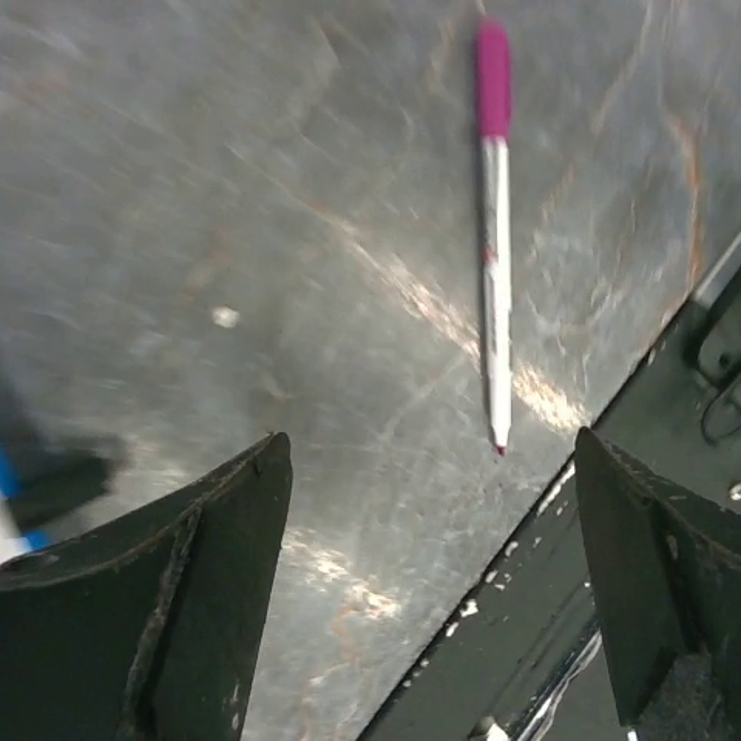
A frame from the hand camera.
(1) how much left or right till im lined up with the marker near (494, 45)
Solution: 2.4 cm right
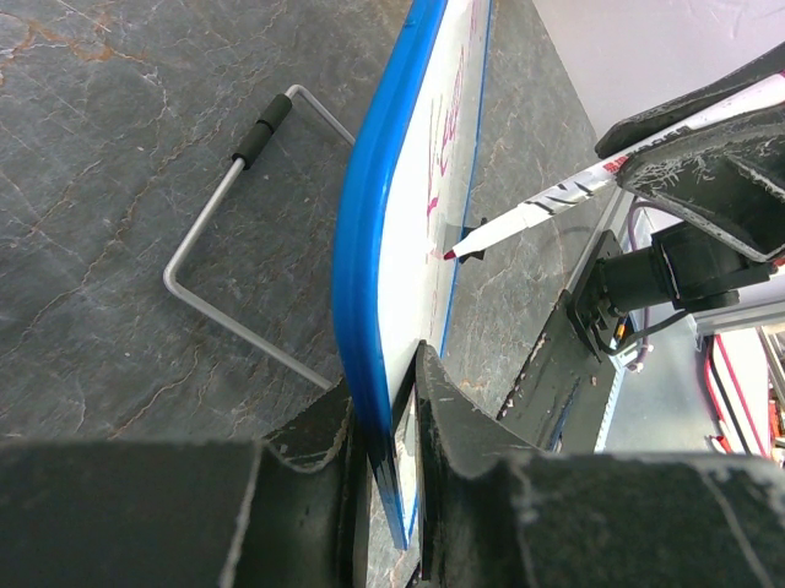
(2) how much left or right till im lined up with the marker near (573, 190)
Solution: 6.7 cm right
